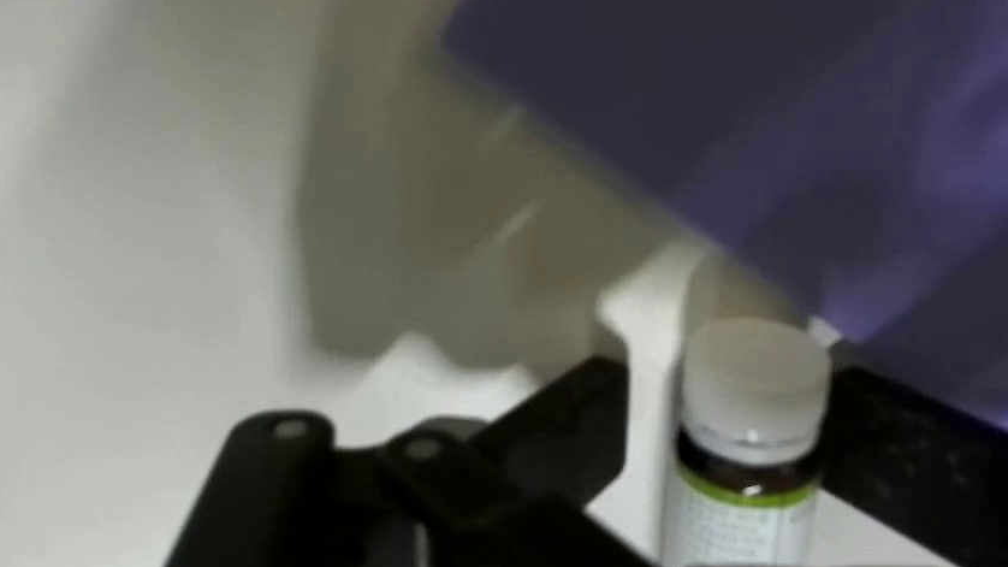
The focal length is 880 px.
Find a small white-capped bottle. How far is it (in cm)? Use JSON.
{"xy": [746, 470], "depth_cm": 14.0}
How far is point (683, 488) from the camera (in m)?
0.148
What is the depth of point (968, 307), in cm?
14.9
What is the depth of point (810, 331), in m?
0.150
